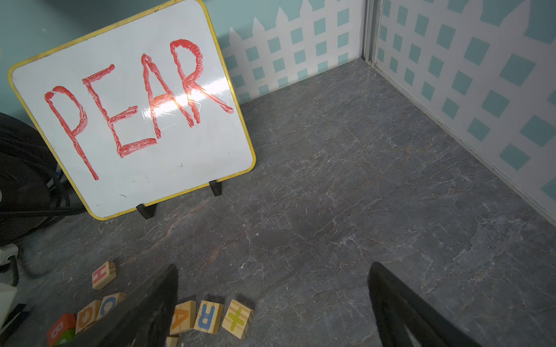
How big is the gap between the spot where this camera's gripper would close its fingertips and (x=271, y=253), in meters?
0.211

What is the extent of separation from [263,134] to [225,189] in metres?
0.151

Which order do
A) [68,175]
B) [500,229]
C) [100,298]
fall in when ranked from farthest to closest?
[68,175] > [100,298] > [500,229]

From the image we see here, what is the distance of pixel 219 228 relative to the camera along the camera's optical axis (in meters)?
0.342

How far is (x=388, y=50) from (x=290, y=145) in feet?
1.171

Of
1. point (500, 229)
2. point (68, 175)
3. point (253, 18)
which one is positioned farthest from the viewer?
point (253, 18)

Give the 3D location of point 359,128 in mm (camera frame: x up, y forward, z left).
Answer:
(74, 389, -173)

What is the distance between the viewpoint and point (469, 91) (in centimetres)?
32.5

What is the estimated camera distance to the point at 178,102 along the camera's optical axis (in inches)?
13.36

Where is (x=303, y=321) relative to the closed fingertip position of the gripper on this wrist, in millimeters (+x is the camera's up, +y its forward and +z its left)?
(-124, 142, -37)

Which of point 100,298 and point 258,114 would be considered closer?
point 100,298

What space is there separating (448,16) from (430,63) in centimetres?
7.9

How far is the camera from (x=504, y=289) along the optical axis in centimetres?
20.8

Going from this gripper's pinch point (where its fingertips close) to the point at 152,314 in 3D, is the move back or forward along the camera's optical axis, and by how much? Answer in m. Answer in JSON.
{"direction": "back", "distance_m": 0.025}

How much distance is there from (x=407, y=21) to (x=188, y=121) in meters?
0.483

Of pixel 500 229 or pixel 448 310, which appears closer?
pixel 448 310

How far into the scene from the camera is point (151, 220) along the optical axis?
0.395 m

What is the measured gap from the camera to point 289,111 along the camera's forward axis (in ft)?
1.569

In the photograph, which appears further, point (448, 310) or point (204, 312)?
point (204, 312)

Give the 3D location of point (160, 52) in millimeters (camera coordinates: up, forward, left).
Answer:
(177, 318, 186)

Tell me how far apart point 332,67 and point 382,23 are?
0.477 feet

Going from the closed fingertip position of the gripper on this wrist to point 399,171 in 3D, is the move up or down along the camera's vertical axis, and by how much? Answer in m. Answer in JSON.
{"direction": "up", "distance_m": 0.046}

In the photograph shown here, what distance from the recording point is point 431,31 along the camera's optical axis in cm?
35.9

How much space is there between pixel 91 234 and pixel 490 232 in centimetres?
68.6

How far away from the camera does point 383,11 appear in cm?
46.4

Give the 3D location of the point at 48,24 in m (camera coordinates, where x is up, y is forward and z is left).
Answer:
(0.278, 0.401, 0.468)

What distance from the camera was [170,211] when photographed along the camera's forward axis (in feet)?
1.291
